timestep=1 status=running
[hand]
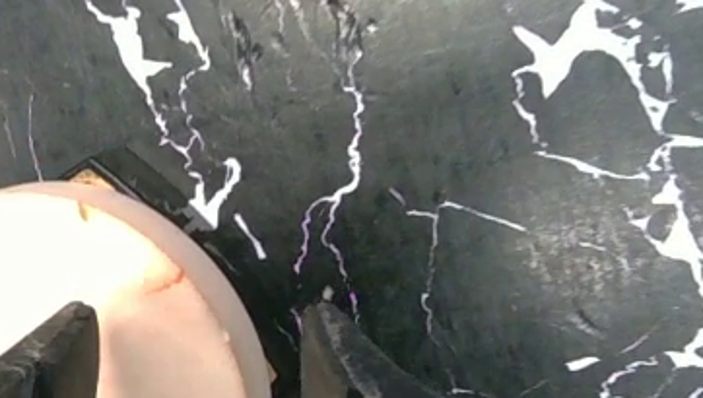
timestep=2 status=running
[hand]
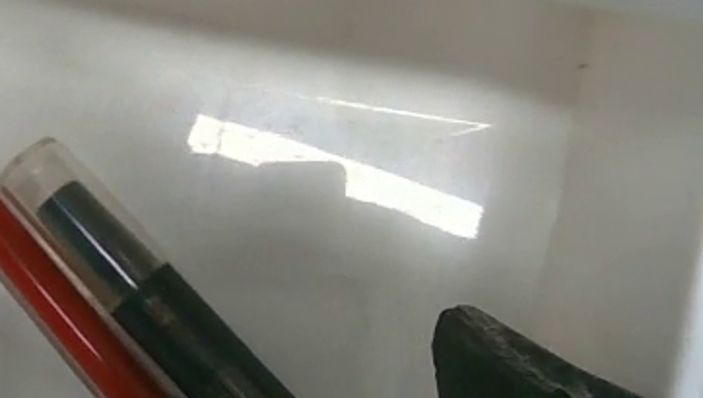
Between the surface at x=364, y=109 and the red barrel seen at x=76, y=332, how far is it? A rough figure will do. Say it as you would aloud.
three inches

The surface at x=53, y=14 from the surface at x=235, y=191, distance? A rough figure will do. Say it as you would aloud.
two inches

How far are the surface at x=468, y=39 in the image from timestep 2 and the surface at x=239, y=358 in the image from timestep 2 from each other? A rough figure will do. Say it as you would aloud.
three inches

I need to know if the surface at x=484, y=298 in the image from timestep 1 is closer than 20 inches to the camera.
yes

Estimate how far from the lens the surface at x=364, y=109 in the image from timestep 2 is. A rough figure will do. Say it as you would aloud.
eight inches

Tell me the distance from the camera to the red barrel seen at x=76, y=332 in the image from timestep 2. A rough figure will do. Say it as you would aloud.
seven inches

